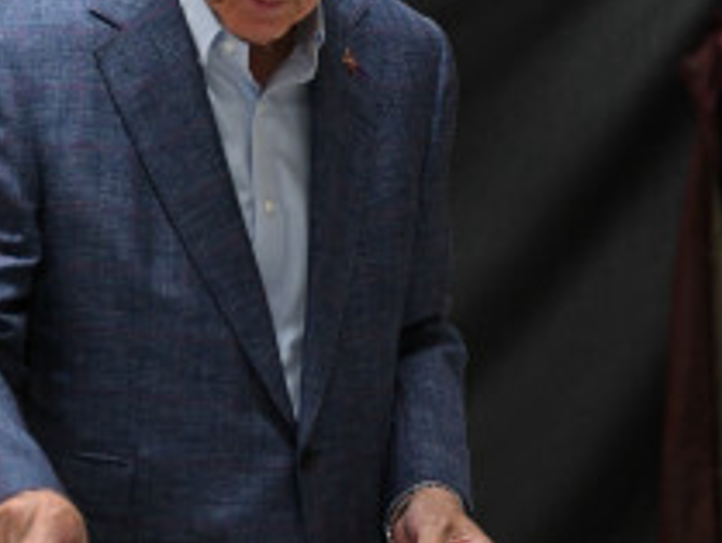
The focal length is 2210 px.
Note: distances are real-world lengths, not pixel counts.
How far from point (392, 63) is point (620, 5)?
105 inches

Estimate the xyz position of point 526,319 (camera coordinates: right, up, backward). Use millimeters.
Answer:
(353, -103, -4689)

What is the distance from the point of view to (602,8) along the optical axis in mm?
4642

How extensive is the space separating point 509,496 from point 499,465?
0.23ft

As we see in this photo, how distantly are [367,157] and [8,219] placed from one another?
326 mm

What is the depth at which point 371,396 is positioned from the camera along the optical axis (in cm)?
196

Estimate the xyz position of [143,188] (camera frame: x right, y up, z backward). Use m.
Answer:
(-0.19, 0.07, -1.91)

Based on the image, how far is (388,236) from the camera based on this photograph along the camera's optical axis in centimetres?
200

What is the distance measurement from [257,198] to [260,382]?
0.56ft

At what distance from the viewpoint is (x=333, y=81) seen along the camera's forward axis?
1.99 metres

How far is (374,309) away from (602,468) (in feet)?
9.02

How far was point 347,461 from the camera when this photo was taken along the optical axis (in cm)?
194

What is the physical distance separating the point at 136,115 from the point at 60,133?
0.22 feet

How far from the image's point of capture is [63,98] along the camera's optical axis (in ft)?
6.31

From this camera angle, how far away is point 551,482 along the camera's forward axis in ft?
15.3

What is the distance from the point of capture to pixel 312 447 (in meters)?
1.91

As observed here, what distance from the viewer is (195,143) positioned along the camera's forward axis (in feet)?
6.31

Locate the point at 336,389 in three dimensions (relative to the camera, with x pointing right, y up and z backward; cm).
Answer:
(-2, -10, -194)
